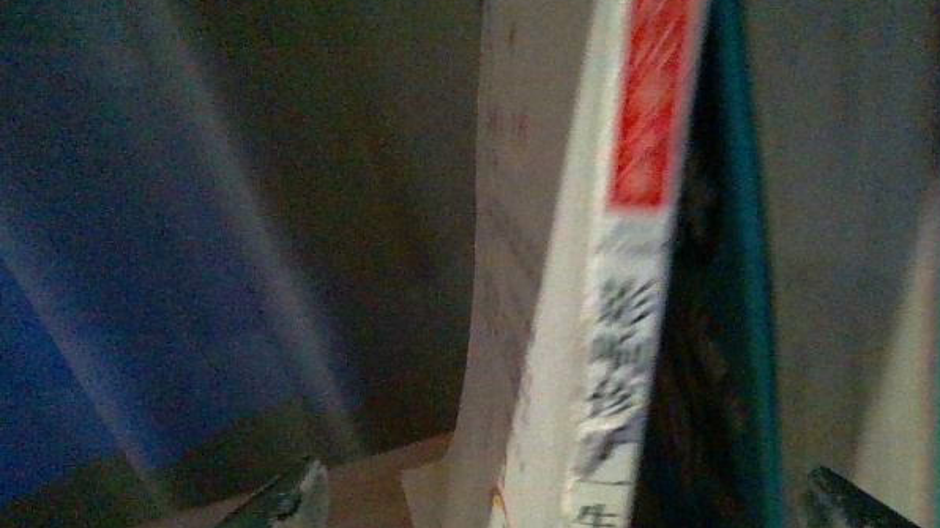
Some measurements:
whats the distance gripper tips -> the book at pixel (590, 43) 6.4 centimeters from the fingertips.
